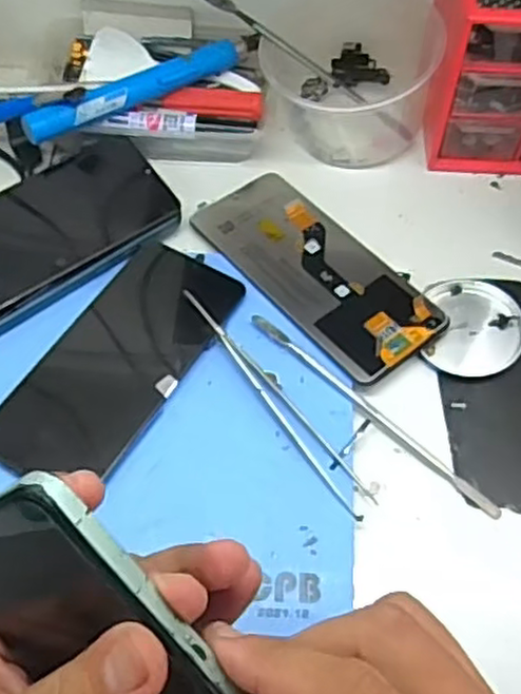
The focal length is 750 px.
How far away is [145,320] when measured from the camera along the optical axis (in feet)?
2.303

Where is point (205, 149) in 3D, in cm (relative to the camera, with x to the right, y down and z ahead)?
(-3.7, -13.3, 50.0)

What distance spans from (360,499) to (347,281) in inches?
5.30

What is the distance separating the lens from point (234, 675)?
20.7cm

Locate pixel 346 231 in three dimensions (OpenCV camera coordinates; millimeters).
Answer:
(55, -74, 477)

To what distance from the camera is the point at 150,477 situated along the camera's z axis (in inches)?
15.11

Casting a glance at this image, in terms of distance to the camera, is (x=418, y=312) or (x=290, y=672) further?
(x=418, y=312)

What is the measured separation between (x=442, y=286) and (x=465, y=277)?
0.063 ft

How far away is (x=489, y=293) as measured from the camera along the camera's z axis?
1.459 feet

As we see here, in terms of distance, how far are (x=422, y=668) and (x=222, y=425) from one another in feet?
0.700

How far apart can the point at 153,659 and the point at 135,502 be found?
0.590 ft

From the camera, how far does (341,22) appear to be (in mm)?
527

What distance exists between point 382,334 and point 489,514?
0.371 feet

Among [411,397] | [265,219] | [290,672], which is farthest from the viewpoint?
[265,219]

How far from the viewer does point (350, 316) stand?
43.3 cm

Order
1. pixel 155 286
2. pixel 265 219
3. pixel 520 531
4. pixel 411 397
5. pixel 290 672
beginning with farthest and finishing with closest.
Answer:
1. pixel 155 286
2. pixel 265 219
3. pixel 411 397
4. pixel 520 531
5. pixel 290 672

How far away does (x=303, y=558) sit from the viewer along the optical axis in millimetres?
363

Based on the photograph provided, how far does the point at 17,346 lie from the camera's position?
427 millimetres

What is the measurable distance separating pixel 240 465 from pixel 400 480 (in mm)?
84

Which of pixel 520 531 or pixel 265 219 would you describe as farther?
pixel 265 219

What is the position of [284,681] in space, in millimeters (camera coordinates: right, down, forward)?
(6, 88, 198)

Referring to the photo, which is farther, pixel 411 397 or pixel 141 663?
pixel 411 397

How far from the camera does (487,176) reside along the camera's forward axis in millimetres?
512
